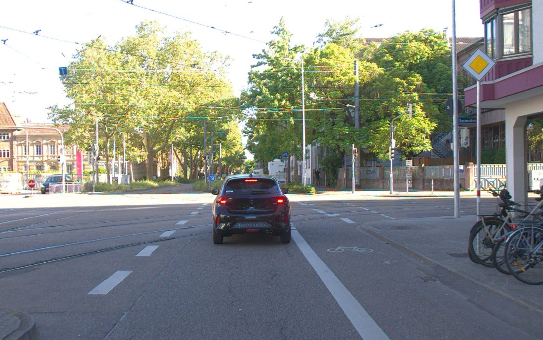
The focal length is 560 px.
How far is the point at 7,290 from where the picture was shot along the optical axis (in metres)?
7.41

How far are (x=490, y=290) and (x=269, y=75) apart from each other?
40.5 metres

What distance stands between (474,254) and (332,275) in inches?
91.2

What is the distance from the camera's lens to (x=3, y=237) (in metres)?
14.3

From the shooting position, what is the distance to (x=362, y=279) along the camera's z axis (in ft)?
26.6

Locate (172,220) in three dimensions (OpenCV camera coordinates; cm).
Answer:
(-337, 163, 1892)

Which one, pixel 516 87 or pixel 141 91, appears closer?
pixel 516 87

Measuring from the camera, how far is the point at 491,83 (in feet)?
54.0

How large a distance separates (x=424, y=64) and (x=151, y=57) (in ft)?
117

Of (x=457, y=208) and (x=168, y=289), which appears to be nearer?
(x=168, y=289)

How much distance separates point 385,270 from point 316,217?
9.64 m

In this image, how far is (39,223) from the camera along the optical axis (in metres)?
18.6

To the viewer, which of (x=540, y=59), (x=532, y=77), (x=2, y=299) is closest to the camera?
(x=2, y=299)

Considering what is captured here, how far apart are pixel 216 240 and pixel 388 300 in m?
5.32

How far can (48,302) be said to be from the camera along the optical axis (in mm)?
6677

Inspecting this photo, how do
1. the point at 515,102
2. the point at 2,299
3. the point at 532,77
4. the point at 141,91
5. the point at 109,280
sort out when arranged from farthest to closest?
the point at 141,91
the point at 515,102
the point at 532,77
the point at 109,280
the point at 2,299

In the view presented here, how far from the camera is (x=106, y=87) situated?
2225 inches

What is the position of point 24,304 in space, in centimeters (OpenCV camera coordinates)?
(-293, 151, 657)

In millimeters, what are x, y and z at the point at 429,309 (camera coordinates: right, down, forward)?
(1795, 1505, 6373)

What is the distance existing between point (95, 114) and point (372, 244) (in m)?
48.2

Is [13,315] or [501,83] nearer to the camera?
[13,315]

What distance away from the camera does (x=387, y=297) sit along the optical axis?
6956mm

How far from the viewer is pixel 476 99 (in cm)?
1723
